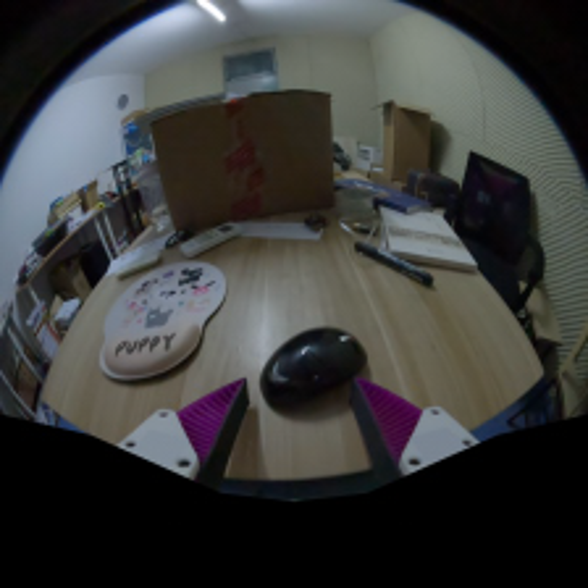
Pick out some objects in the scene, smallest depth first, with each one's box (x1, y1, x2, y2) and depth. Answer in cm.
black computer mouse: [260, 328, 368, 407]; 18.0 cm
black pen: [354, 242, 433, 286]; 34.7 cm
white notebook: [381, 207, 478, 270]; 38.4 cm
cardboard box: [152, 92, 333, 231]; 44.4 cm
white remote control: [178, 223, 242, 257]; 45.5 cm
blue book: [336, 178, 433, 213]; 54.3 cm
cardboard box: [378, 100, 430, 184]; 144.1 cm

